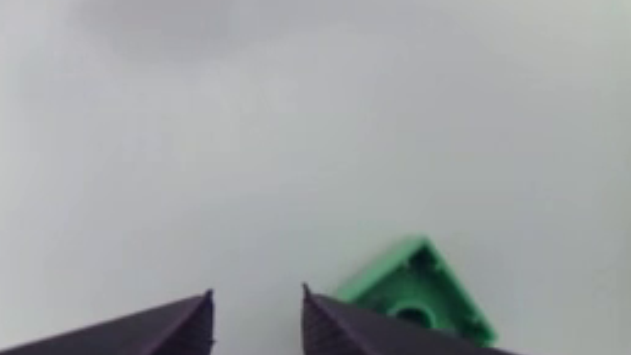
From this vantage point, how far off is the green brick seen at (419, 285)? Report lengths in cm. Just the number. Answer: 14.3
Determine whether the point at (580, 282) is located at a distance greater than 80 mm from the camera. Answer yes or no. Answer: Yes
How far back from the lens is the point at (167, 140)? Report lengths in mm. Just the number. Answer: 145
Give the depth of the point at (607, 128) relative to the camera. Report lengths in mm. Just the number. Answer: 157
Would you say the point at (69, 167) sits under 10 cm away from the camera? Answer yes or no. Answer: No
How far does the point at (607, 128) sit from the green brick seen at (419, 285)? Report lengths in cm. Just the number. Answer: 7.9
